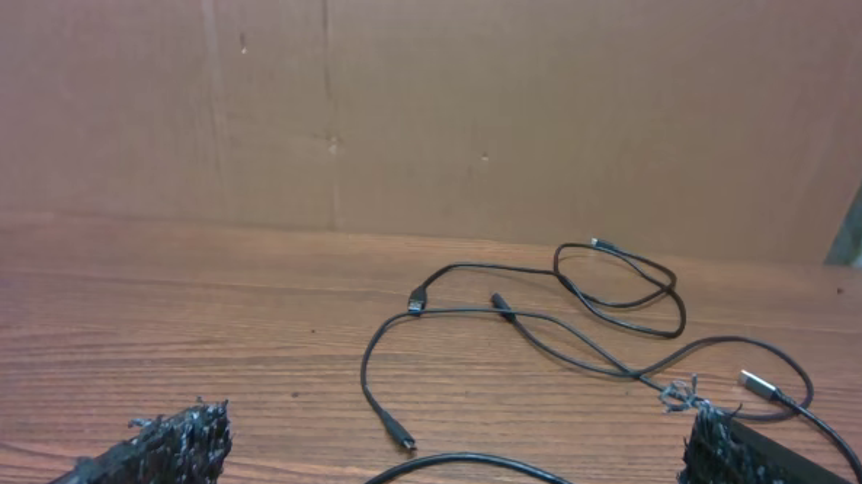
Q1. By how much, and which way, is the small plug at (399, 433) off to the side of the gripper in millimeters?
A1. left 43 millimetres

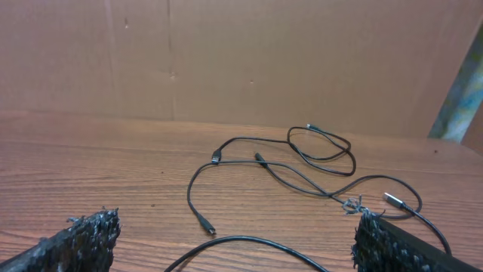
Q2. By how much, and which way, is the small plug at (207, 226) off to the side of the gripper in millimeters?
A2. left 43 millimetres

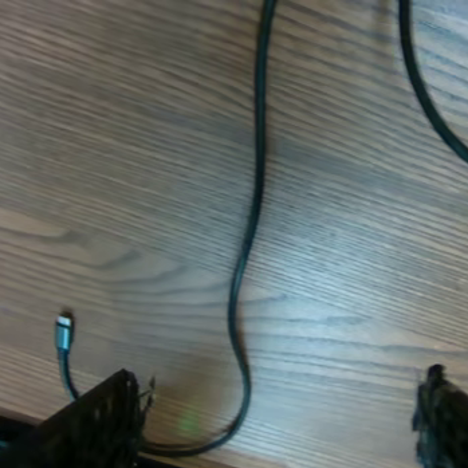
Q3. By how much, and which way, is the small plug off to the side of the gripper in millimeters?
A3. left 149 millimetres

